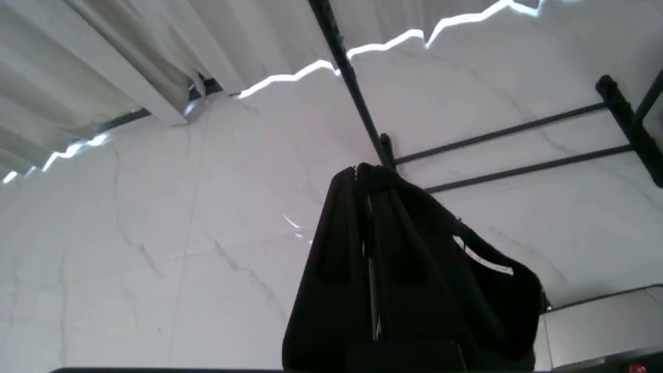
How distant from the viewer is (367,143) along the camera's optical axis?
1298mm

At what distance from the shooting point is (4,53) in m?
1.415

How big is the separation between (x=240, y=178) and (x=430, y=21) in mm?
1038

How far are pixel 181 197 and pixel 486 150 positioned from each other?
1.235m

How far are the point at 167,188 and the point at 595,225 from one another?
1.599 meters

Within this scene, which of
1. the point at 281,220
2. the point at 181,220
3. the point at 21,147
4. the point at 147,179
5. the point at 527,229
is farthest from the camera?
the point at 21,147

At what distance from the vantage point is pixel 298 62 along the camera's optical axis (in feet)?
5.179

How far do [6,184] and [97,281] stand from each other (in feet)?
3.858

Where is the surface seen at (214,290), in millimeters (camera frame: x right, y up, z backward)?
(-416, -366, -1204)

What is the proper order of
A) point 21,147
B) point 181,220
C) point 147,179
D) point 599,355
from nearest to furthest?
point 599,355 → point 181,220 → point 147,179 → point 21,147

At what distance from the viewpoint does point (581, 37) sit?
1.221 meters

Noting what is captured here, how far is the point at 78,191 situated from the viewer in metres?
1.728

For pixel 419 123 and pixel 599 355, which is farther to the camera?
pixel 419 123

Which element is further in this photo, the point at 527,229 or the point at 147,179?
the point at 147,179

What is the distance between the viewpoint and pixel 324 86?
1.520 metres

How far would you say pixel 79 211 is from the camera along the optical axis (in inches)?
64.87

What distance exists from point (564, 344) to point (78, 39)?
1.811 m

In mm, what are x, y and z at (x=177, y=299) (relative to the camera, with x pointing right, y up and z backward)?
(-565, -410, -1233)

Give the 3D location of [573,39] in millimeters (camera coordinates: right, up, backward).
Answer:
(896, 552, -1230)

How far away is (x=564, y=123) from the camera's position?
1.079 m

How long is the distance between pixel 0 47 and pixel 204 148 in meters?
0.911

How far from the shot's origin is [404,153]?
4.019 ft

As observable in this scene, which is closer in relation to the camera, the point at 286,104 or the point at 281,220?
the point at 281,220
